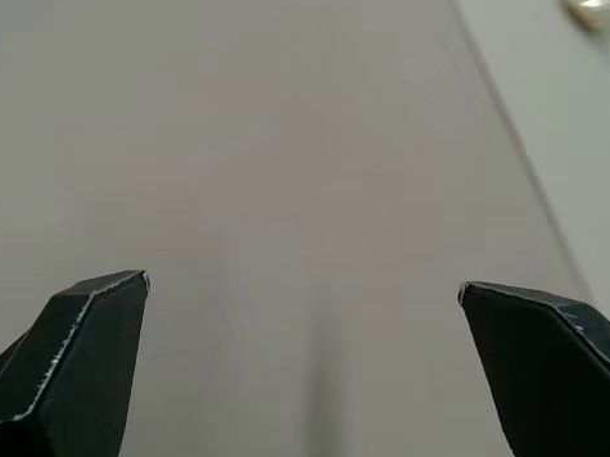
(1) Camera-to-surface at x=570, y=393 range? A rough figure will do.
Solution: around 7 centimeters
(2) In three-dimensional space, how far apart are the surface at x=591, y=360 and the surface at x=519, y=393? A rough figure will do.
Solution: around 2 centimeters
(3) Give me the range from the camera to the surface at x=125, y=379. A rough figure will do.
Solution: around 8 centimeters
